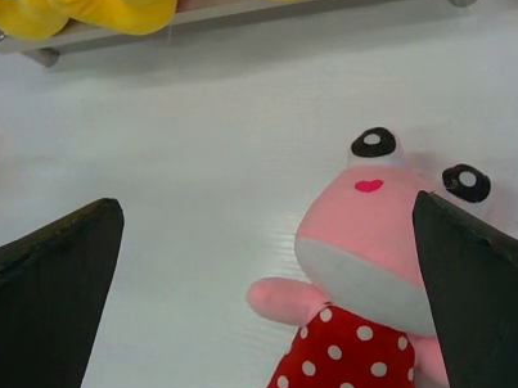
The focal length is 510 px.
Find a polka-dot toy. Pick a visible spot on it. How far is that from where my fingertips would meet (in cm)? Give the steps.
Where the fingertips would meet: at (266, 206), depth ≈ 14.9 cm
Polka-dot toy: at (342, 378), depth ≈ 26.6 cm
Forward = object depth - fingertip depth = 26.6 - 14.9 = 11.7 cm
Right of the fingertips ≈ 3.6 cm
Down from the fingertips ≈ 10.6 cm
Distance = √(forward² + right² + down²) = √(11.7² + 3.6² + 10.6²) = 16.2 cm
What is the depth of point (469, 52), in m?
0.366
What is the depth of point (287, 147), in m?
0.407
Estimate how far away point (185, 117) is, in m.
0.466
